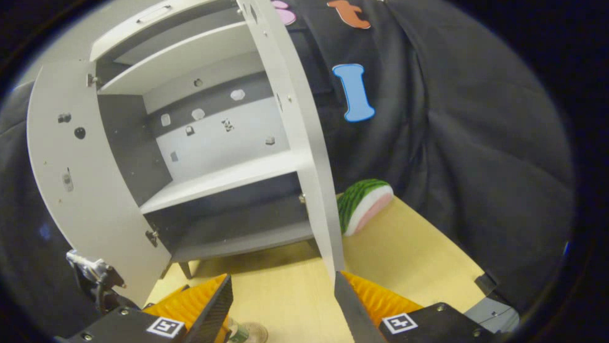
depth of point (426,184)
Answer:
It's about 92.5 cm away.
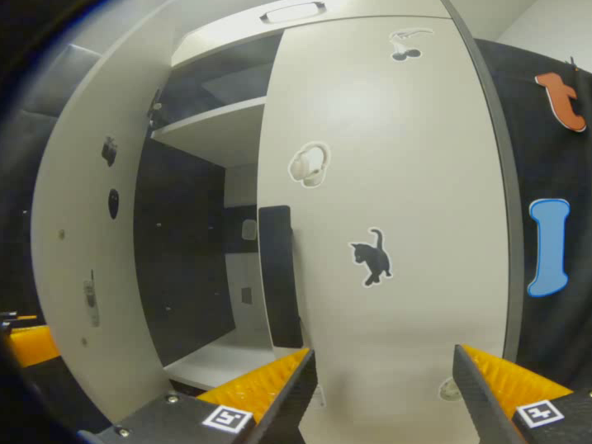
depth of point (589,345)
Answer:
It's about 32.0 cm away.
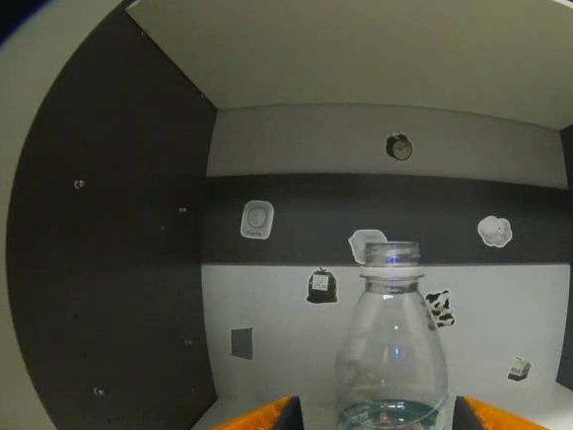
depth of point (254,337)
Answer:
It's about 34.7 cm away.
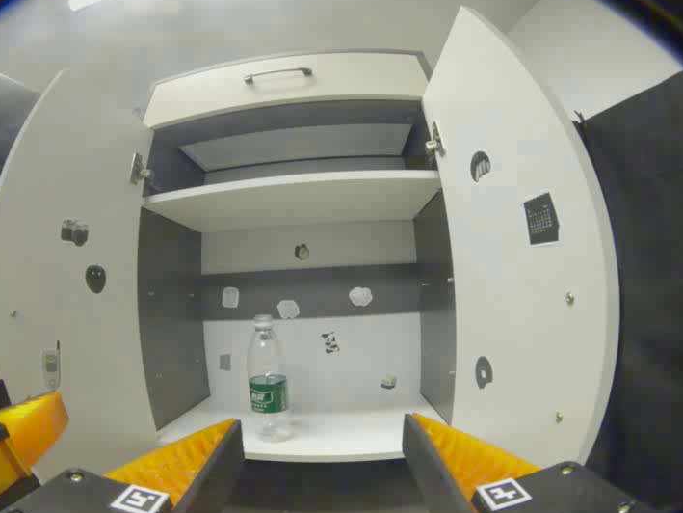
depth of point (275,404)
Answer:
It's about 41.2 cm away.
